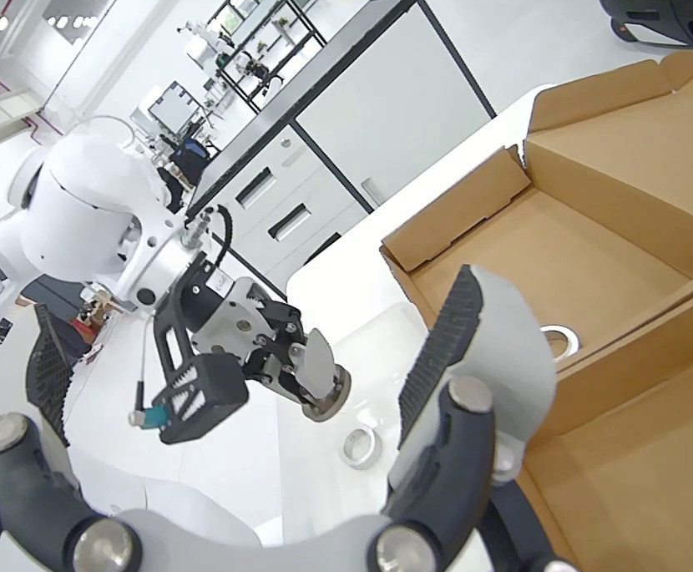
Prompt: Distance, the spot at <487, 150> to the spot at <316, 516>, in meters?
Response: 0.615 meters

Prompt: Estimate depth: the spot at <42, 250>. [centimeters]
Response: 25.5 centimeters

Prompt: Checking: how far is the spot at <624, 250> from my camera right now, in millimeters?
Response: 453 millimeters

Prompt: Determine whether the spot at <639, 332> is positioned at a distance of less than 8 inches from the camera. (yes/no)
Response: no

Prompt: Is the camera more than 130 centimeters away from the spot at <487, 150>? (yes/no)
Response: no

